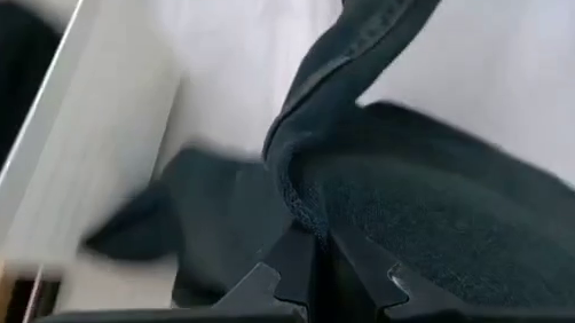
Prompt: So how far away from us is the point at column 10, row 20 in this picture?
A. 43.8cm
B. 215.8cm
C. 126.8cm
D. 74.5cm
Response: A

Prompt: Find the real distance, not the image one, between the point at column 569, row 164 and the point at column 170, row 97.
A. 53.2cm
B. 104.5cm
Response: A

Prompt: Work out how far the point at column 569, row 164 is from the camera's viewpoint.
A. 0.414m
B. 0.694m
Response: A

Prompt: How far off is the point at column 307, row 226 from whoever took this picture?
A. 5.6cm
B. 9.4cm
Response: B

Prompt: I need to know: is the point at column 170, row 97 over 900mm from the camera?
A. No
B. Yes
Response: A

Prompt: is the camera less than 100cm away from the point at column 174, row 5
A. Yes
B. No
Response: A

